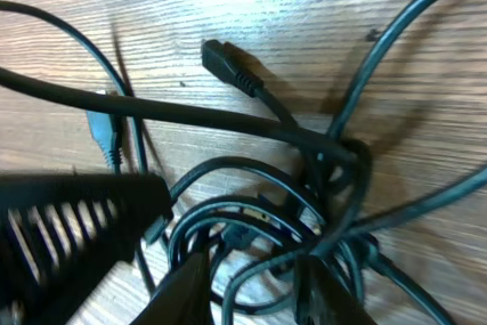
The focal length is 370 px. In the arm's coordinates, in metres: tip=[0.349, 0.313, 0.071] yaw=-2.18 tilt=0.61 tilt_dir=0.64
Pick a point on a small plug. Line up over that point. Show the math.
Small plug: at (233, 74)
Spot straight below the gripper: (352, 187)
Offset right in the image ~ -0.064 m
Offset up in the image ~ 0.043 m
Image right, in the arm's axes = (cos(yaw), sin(yaw)) = (cos(-2.18), sin(-2.18)) = (-0.572, -0.820)
Image up, in the arm's axes = (-sin(yaw), cos(yaw)) = (0.820, -0.572)
Move = offset right * image right + offset up * image up = -0.064 * (-0.572, -0.820) + 0.043 * (0.820, -0.572) = (0.072, 0.028) m
Target = tip + move = (0.349, 0.313) + (0.072, 0.028) = (0.421, 0.341) m
Length of the move = sqrt(0.072**2 + 0.028**2) = 0.077 m
Lined up before moving (within 0.02 m)? 0.077 >= 0.02, so no
